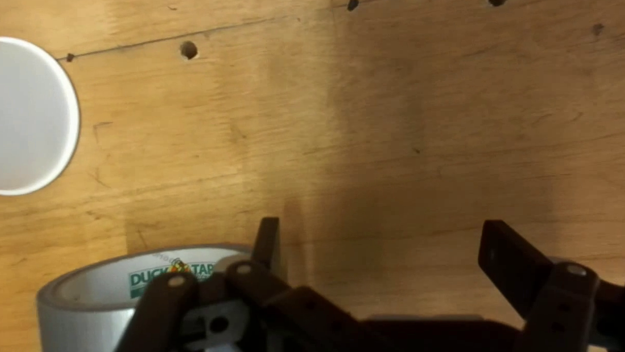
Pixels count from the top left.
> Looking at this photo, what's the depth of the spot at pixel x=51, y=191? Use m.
Estimated at 0.220 meters.
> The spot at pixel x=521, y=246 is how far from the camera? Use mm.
It's 134 millimeters away.
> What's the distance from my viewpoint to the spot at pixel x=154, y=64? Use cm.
It's roughly 20.8 centimeters from the lens.
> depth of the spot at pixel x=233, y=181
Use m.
Depth: 0.207 meters.
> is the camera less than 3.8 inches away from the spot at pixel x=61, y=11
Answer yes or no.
no
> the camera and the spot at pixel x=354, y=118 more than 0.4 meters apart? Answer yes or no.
no
